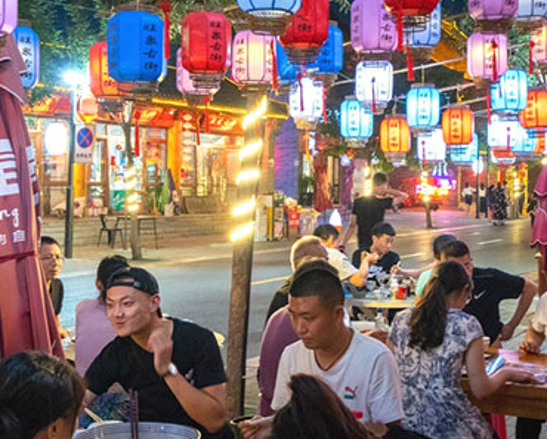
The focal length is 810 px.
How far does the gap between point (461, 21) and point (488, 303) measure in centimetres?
1620

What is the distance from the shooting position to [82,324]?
5.46 metres

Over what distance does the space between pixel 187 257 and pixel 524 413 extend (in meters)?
18.7

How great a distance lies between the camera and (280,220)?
29.8 m

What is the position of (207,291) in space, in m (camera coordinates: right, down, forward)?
(-1.33, 1.46, 16.46)

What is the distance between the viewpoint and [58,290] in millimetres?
7710

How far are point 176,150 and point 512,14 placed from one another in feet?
77.3

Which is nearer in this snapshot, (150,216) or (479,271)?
(479,271)

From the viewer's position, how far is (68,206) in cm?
2106

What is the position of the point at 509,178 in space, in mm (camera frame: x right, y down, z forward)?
(16407, -2908, 55838)

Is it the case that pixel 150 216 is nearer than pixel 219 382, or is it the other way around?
pixel 219 382

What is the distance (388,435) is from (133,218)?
67.7 feet

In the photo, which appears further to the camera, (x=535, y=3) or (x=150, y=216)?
(x=150, y=216)

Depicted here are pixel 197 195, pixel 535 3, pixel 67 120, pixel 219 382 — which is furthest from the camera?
pixel 197 195

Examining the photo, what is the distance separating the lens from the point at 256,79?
1070 cm

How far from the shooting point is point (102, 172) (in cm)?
2932

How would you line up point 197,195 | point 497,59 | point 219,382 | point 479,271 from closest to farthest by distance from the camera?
point 219,382 < point 479,271 < point 497,59 < point 197,195

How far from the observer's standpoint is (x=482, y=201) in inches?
2025

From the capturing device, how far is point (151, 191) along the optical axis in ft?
99.6

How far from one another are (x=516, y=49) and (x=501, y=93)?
651 cm

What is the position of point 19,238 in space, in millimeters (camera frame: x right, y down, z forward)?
(-1424, 105, 4551)

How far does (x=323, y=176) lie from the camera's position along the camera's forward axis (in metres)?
35.6

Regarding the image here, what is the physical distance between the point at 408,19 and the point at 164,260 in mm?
14229
